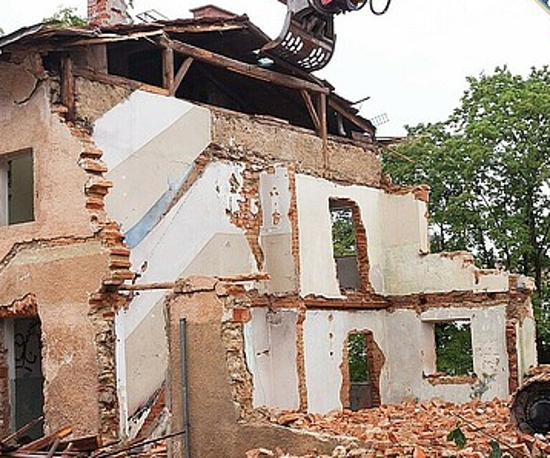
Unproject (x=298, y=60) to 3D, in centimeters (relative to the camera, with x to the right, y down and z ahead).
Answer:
(38, -266, 1516)

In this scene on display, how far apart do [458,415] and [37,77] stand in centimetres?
739

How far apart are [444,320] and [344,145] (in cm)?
384

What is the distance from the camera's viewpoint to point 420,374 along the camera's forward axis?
18217mm

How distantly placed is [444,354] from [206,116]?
11272 millimetres

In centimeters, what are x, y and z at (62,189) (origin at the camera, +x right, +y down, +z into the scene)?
(-282, -52, 1305)

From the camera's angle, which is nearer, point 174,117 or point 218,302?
point 218,302

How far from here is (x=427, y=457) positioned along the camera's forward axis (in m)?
8.83

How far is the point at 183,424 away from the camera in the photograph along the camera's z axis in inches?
437

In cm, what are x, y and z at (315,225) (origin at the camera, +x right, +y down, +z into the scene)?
(70, -7, 1650)

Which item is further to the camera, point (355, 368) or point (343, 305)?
point (355, 368)

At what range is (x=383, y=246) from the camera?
1888 centimetres

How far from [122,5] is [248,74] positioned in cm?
351

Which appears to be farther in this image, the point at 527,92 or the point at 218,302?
the point at 527,92

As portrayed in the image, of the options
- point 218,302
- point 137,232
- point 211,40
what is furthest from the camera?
point 211,40

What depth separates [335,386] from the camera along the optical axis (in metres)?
16.6

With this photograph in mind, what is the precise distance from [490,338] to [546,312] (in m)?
6.20

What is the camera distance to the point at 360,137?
1892cm

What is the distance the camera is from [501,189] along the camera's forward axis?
23.9 m

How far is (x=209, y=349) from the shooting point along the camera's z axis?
11007 mm

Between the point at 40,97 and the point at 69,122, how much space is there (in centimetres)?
62

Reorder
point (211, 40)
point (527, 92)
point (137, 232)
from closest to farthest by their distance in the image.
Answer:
point (137, 232) → point (211, 40) → point (527, 92)

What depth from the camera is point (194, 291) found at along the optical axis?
1127 centimetres
